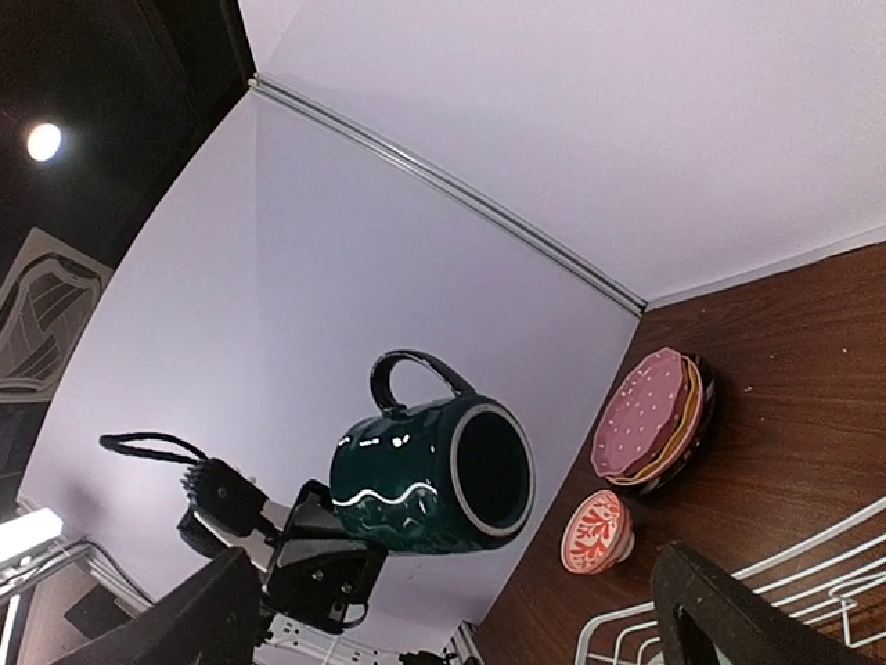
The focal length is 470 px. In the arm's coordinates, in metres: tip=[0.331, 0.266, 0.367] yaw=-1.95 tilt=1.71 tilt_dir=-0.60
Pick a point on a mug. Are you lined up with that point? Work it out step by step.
Mug: at (435, 477)
Spot straight below the gripper: below the image
Offset right in the image ≈ -0.030 m
Offset up in the image ≈ 0.111 m
Image right, in the arm's axes = (cos(yaw), sin(yaw)) = (cos(-1.95), sin(-1.95)) = (-0.370, -0.929)
Image up, in the arm's axes = (-sin(yaw), cos(yaw)) = (0.929, -0.370)
Move = offset right × image right + offset up × image up = -0.030 × (-0.370, -0.929) + 0.111 × (0.929, -0.370) = (0.114, -0.013) m
Target = tip + move = (0.331, 0.266) + (0.114, -0.013) = (0.445, 0.253) m
Distance to move = √(0.114² + (-0.013)²) = 0.115 m
Lined up (within 0.02 m)? 0.115 ≥ 0.02, so no
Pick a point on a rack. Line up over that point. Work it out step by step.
Rack: at (825, 581)
Spot straight below the gripper: below the image
Offset right in the image ≈ 0.011 m
Offset up in the image ≈ 0.144 m
Image right, in the arm's axes = (cos(yaw), sin(yaw)) = (cos(-1.95), sin(-1.95)) = (-0.370, -0.929)
Image up, in the arm's axes = (-sin(yaw), cos(yaw)) = (0.929, -0.370)
Move = offset right × image right + offset up × image up = 0.011 × (-0.370, -0.929) + 0.144 × (0.929, -0.370) = (0.130, -0.063) m
Target = tip + move = (0.331, 0.266) + (0.130, -0.063) = (0.461, 0.203) m
Distance to move = √(0.130² + (-0.063)²) = 0.144 m
Lined up before the move (within 0.02 m)? 0.144 ≥ 0.02, so no
